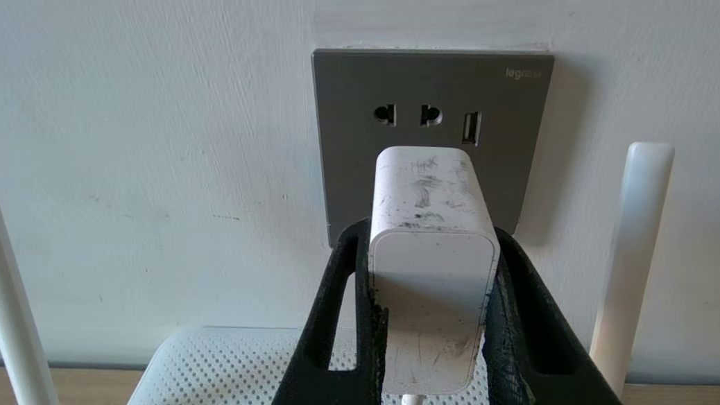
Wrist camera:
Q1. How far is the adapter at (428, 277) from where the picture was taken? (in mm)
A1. The camera is 102 millimeters from the adapter at (428, 277).

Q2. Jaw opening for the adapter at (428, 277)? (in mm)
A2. Probably around 28 millimeters.

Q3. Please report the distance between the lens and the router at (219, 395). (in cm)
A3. It's roughly 24.0 centimeters from the lens.

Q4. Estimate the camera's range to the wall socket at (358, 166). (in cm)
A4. The depth is 19.7 centimeters.

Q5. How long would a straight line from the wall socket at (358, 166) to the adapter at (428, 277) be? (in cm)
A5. About 10.7 centimeters apart.

